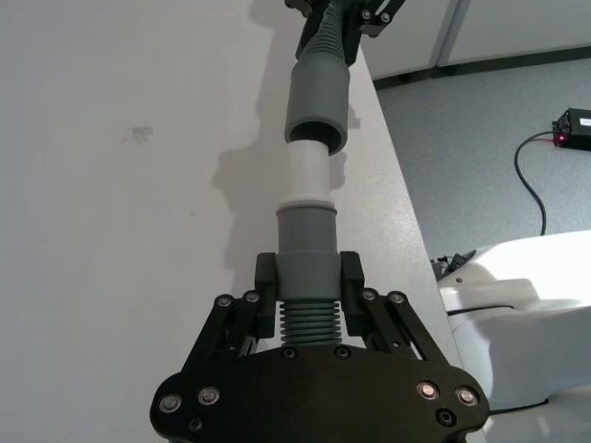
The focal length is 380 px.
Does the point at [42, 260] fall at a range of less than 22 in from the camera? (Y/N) Y
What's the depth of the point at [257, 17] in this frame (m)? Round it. 0.34 m
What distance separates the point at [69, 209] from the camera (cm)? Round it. 24 cm
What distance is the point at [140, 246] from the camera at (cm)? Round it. 23 cm
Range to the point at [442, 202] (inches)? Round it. 38 in
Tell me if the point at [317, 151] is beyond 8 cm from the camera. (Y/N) Y
